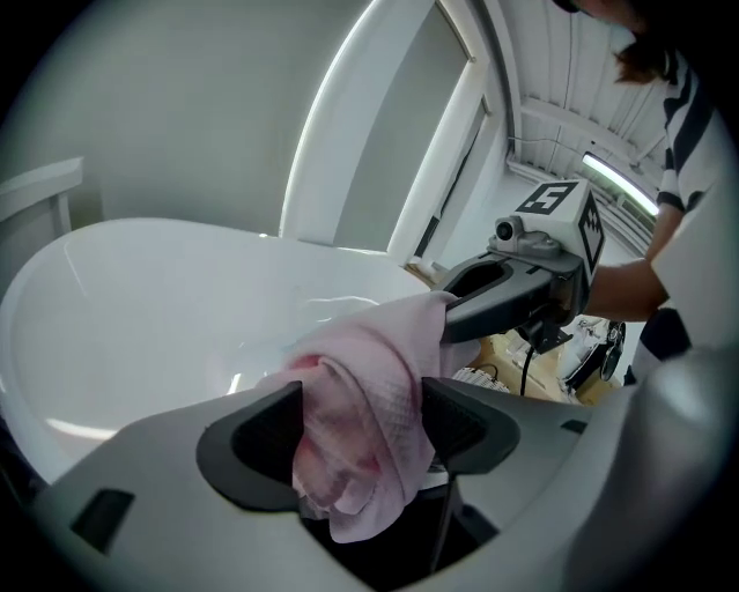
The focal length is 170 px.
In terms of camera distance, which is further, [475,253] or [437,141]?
[475,253]

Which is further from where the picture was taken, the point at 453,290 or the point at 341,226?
the point at 341,226

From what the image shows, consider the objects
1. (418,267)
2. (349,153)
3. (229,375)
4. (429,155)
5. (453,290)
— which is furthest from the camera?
(429,155)

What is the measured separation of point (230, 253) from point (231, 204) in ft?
0.89

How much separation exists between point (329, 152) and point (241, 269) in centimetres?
58.9

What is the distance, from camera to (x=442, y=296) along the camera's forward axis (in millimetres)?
125

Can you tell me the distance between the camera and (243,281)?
55.0cm

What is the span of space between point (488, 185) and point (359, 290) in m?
2.42

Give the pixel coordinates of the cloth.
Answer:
(370, 359)

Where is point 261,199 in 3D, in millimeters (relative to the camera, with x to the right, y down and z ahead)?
(-477, -431, 643)

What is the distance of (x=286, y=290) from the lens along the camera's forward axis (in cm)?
72.8

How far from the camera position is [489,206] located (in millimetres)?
2402

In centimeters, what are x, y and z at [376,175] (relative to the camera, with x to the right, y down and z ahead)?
(4.7, -77.4, 98.5)

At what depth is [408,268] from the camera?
1.03 m

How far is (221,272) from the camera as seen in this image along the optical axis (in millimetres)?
470

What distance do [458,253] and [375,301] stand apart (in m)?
2.03

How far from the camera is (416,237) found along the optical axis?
4.549 feet

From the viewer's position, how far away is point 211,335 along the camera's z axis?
1.472 ft
